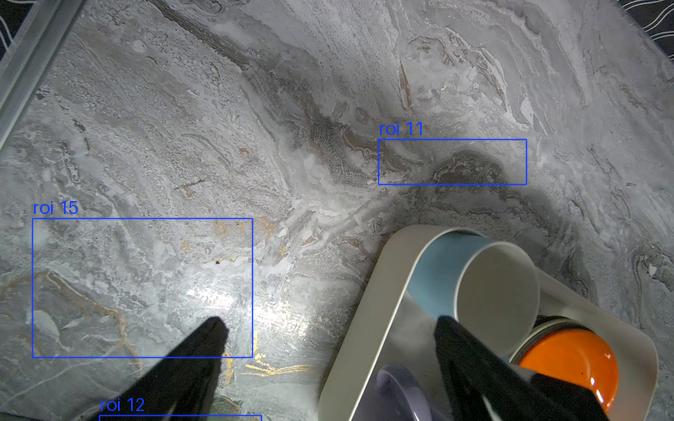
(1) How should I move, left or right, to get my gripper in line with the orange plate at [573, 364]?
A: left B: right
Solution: B: right
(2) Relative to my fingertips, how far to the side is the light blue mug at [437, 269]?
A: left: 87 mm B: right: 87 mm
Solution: B: right: 87 mm
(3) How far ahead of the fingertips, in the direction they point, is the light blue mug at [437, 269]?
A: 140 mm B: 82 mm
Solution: B: 82 mm
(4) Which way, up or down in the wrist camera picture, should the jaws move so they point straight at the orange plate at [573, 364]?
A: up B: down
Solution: B: down
